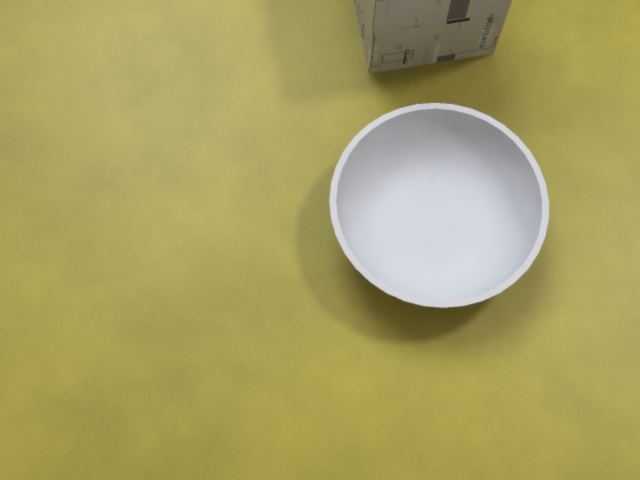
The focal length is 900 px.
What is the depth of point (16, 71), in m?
0.459
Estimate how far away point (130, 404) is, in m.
0.404
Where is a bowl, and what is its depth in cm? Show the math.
Location: (439, 205)
Endpoints: (330, 205), (548, 205)
Span in the image = 548 − 330 = 218 px
Actual span ≈ 9.8 cm
Distance from the camera = focal length × actual span ÷ span in the image = 900 × 9.8 ÷ 218 = 40.5 cm
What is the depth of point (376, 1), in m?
0.397
